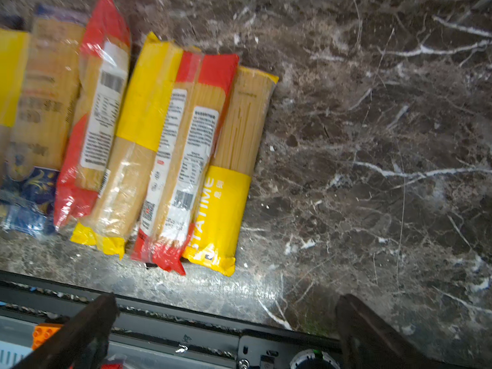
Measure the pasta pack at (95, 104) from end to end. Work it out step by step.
Actual span ≈ 27.0 cm
Edge pixels: (77, 217), (113, 3)
Apparent span = √((113 − 77)² + (217 − 3)²) = 217 px
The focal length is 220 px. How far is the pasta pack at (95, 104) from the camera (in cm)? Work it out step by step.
Depth = focal length × actual span ÷ apparent span = 220 × 27.0 ÷ 217 = 27.4 cm
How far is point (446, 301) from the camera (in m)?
0.283
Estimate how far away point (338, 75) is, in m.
0.318
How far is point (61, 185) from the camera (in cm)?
28.4
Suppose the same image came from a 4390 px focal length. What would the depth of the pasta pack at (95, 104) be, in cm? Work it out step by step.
Depth = focal length × actual span ÷ apparent span = 4390 × 27.0 ÷ 217 = 546.2 cm
